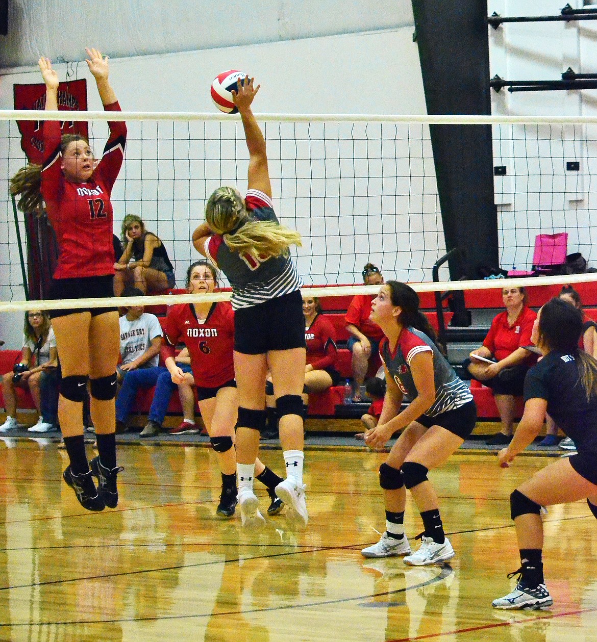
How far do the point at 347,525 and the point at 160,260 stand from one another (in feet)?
35.4

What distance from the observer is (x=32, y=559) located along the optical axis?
862 centimetres

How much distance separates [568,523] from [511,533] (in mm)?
545

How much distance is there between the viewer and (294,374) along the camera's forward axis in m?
8.33

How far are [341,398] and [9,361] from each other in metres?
5.92

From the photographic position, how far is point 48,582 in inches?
305

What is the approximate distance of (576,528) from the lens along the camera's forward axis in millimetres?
9398

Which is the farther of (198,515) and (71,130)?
(71,130)

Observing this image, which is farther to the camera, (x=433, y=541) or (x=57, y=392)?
(x=57, y=392)

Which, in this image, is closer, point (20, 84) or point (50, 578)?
point (50, 578)

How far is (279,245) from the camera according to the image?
7926mm

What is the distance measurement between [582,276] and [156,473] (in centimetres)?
386

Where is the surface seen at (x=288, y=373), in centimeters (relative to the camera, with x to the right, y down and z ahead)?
(-4, 23, 831)

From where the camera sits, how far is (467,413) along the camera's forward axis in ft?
27.3

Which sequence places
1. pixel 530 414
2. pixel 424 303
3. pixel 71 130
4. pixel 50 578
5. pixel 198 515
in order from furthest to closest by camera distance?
pixel 71 130 > pixel 424 303 > pixel 198 515 > pixel 50 578 > pixel 530 414

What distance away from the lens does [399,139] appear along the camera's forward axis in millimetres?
20234

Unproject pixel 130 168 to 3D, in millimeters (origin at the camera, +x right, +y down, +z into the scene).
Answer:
(-2122, -1938, 23312)

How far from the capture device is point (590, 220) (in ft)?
62.3

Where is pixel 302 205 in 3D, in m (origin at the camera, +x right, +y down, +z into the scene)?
(0.05, -1.36, 21.56)

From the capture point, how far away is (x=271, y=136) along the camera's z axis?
2108 centimetres

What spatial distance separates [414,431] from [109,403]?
5.58 feet

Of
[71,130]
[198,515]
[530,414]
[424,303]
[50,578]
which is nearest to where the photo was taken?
[530,414]

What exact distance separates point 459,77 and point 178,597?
11983 mm
